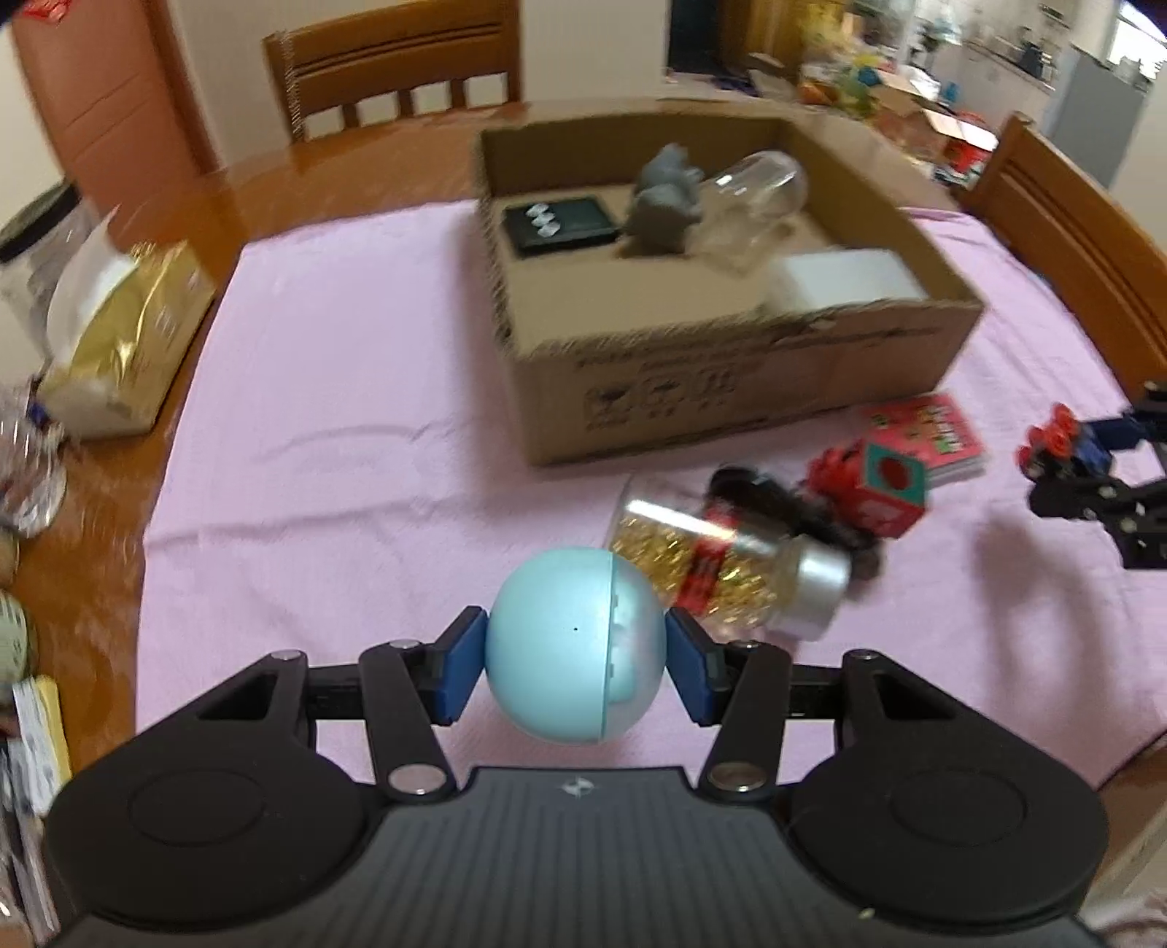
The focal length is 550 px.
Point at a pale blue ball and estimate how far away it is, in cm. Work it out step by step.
Position in the image: (577, 620)
Endpoints: (486, 645), (665, 645)
Apparent span = 665 - 486 = 179 px
True span: about 4.6 cm
Distance from the camera = focal length * true span / apparent span = 550 * 4.6 / 179 = 14.1 cm
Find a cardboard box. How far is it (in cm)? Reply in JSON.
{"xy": [621, 350], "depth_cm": 19.7}
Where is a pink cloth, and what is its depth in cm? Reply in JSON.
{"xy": [350, 491], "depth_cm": 24.8}
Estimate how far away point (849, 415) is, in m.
0.271
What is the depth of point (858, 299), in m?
0.242
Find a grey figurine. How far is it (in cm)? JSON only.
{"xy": [666, 199], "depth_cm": 28.7}
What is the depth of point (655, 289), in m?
0.299
